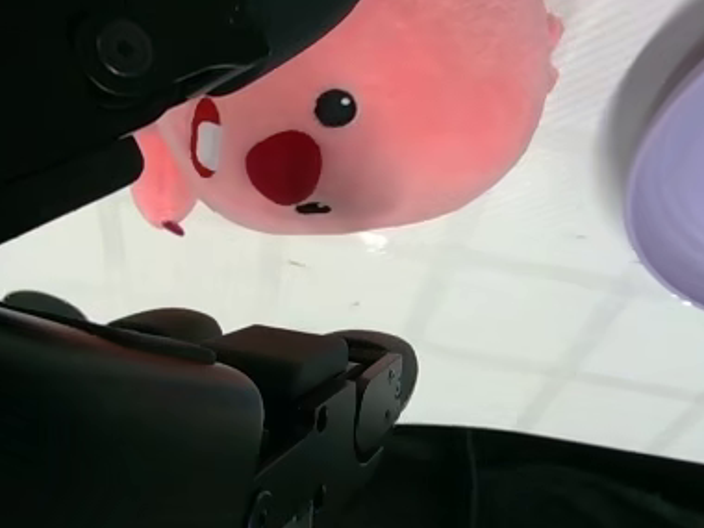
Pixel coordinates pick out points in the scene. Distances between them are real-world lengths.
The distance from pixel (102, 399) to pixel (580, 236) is 12.7 in.
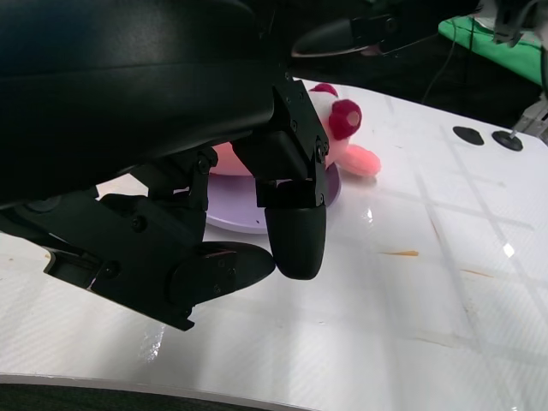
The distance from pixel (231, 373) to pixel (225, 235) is 4.4 in.
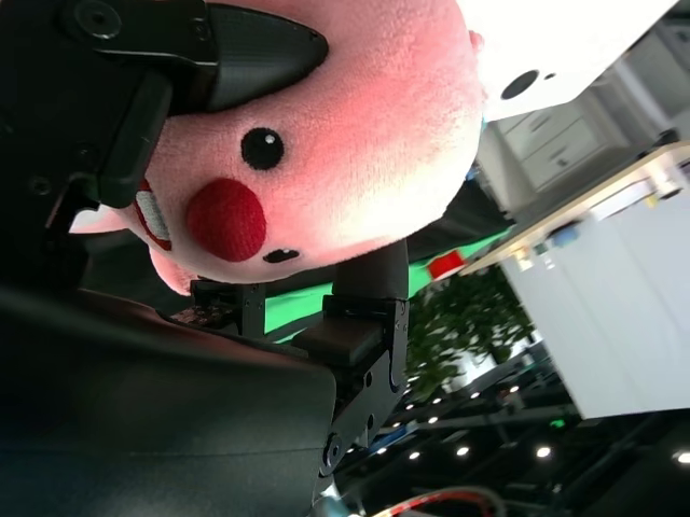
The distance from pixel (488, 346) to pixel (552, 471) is 58.9 in.
